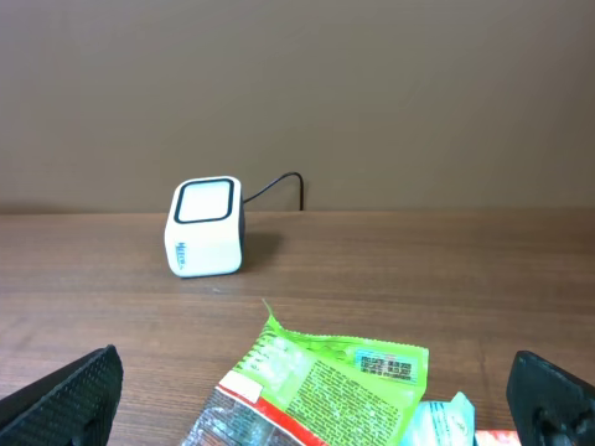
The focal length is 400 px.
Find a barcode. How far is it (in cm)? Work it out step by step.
Location: (383, 367)
Edge pixels: (360, 363), (410, 372)
Span in pixels = √((410 − 360)² + (372 − 363)²) = 51 px
Actual span ≈ 3.1 cm
Depth = focal length × actual span ÷ span in pixels = 400 × 3.1 ÷ 51 = 24.3 cm
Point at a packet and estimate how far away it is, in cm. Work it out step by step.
Location: (316, 389)
Edge pixels: (224, 377), (425, 377)
Span in pixels = 425 − 224 = 201 px
Actual span ≈ 13.1 cm
Depth = focal length × actual span ÷ span in pixels = 400 × 13.1 ÷ 201 = 26.1 cm
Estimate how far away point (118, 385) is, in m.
0.095
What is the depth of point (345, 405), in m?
0.240
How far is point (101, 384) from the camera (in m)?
0.086
